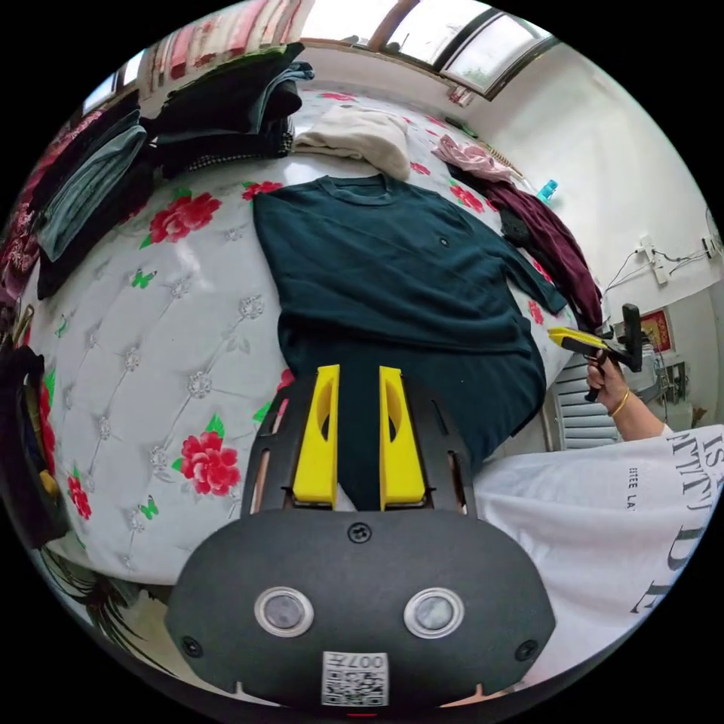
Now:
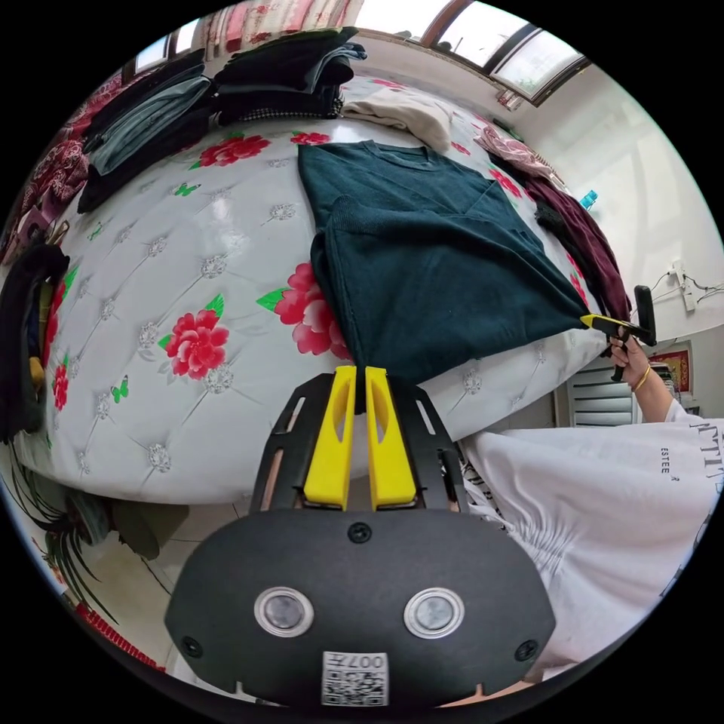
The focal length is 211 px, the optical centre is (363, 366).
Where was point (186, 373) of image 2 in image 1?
[209, 492]
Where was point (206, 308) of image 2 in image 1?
[207, 430]
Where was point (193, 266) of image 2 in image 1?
[178, 385]
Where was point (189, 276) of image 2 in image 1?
[178, 396]
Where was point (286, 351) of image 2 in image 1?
hidden
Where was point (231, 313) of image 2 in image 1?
[232, 432]
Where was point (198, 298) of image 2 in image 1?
[196, 420]
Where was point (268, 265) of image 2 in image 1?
[253, 377]
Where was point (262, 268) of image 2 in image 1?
[249, 381]
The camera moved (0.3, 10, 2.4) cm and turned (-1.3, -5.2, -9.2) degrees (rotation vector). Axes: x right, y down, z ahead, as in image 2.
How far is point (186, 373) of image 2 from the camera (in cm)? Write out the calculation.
Match in image 1: (209, 492)
Lens distortion: too large to triangulate
Depth by eye ≈ 16.8 cm
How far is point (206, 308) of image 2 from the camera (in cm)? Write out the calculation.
Match in image 1: (207, 430)
Lens distortion: too large to triangulate
Depth by eye ≈ 18.3 cm
